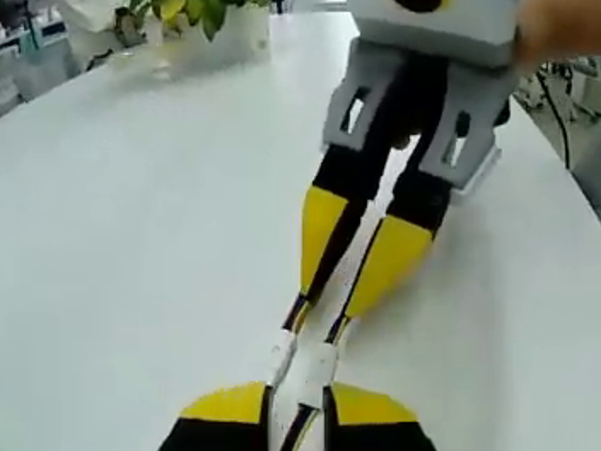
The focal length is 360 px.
1. Distance of the spot at [383, 212] from the lens?
A. 45.9 cm B. 13.7 cm C. 25.1 cm D. 7.5 cm
C
2. Camera-to-small white JST connector at [316, 368] range?
A. 15.9 cm B. 7.5 cm
A
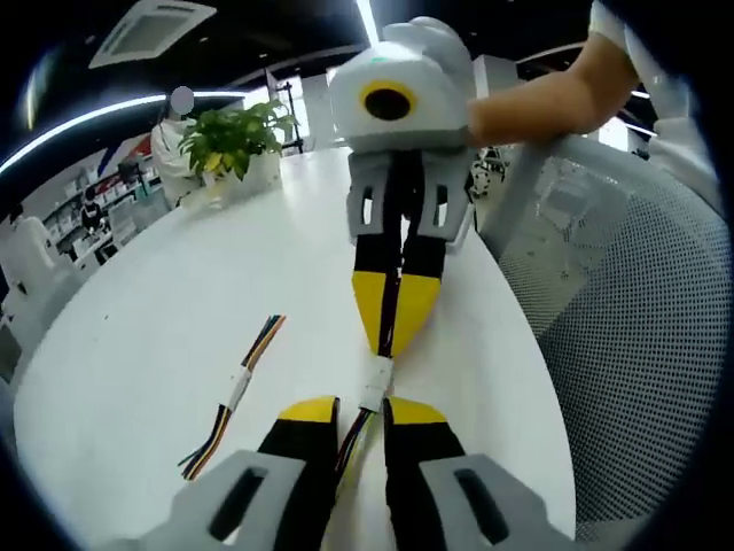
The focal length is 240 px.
3. Distance of the white JST connector at [376, 385] from the lens?
A. 36.1 cm B. 21.0 cm C. 12.2 cm
C
4. Camera-to-spot at [466, 311] range?
A. 18.8 cm B. 10.5 cm
A
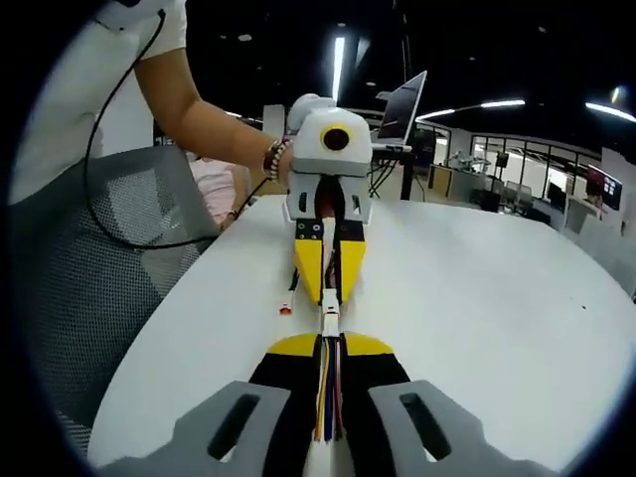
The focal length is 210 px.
5. Distance of the round white table at [477, 298] from the lens?
A. 31.6 cm B. 18.9 cm C. 6.7 cm D. 11.2 cm
B
6. Camera-to-spot at [219, 201] range?
A. 390.2 cm B. 95.2 cm C. 192.7 cm D. 790.0 cm
B
